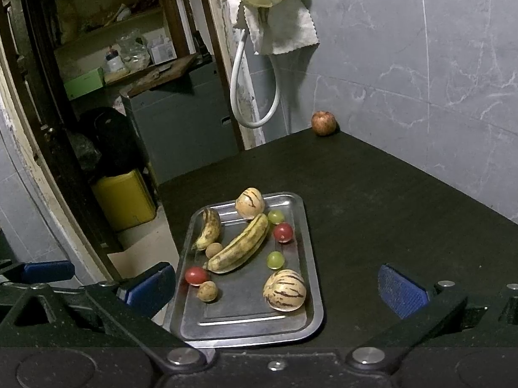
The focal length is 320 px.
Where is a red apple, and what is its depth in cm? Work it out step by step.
Location: (323, 123)
Opposite edges: (311, 123), (337, 123)
Span in the image = 337 - 311 = 26 px
True span ~ 6.9 cm
Depth = focal length * true span / span in the image = 320 * 6.9 / 26 = 84.9 cm
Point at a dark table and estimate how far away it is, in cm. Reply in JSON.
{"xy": [421, 203], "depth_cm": 51.9}
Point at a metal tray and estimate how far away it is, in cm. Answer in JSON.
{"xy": [248, 322], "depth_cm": 38.3}
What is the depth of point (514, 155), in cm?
38.7
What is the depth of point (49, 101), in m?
1.280
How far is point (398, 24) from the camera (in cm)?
49.3
